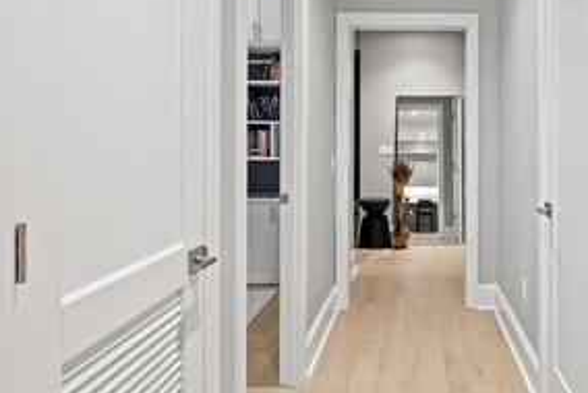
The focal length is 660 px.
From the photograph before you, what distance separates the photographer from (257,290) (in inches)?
215

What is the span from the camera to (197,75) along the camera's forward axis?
5.71ft

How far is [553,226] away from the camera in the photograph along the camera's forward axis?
2.65 m

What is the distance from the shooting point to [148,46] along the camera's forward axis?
1474 millimetres

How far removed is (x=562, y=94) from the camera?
2.48m

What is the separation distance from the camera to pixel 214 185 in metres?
1.87

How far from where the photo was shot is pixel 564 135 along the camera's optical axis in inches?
97.2

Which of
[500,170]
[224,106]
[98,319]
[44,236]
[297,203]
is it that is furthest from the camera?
[500,170]

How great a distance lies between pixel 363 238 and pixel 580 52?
512 cm

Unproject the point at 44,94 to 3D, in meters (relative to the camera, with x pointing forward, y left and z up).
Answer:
(1.09, 0.37, 0.16)

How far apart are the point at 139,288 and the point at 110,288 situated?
12 cm

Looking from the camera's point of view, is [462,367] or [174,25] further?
[462,367]

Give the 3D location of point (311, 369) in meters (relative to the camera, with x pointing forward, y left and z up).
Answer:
(3.52, -0.11, -0.88)

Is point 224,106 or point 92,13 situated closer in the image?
point 92,13

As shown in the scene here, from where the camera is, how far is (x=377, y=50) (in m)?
7.18

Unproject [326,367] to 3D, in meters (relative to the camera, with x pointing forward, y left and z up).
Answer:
(3.56, -0.19, -0.89)

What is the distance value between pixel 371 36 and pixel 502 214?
3.52m

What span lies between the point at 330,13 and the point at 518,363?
245 cm

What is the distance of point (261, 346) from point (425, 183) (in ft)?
14.7

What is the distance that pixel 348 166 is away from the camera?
4718mm

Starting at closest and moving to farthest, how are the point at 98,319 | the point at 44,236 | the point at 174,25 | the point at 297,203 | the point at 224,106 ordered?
the point at 44,236
the point at 98,319
the point at 174,25
the point at 224,106
the point at 297,203

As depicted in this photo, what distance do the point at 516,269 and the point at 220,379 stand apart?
2191 mm
